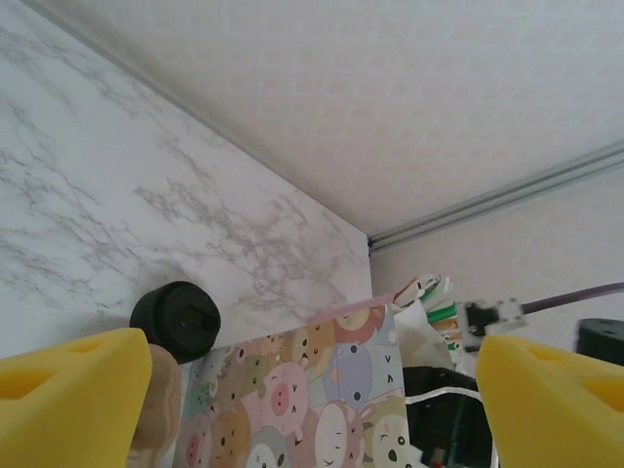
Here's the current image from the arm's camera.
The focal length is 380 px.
is the spot at (132, 295) more distant from the lens than the spot at (459, 54) -> No
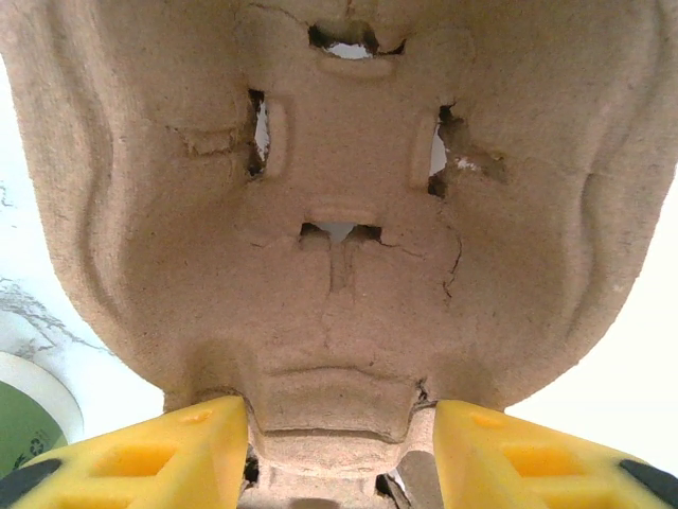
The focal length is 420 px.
is the spot at (51, 305) more distant from the lens than the spot at (311, 340) -> Yes
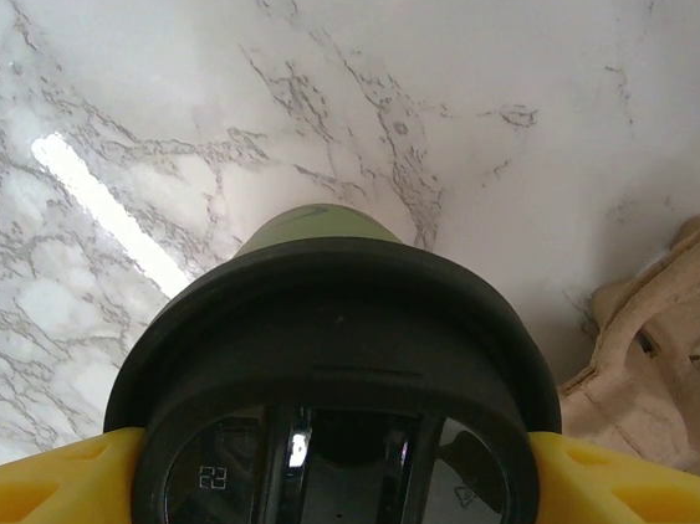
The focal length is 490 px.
is the spot at (335, 256) more distant from the lens than the spot at (6, 417) -> No
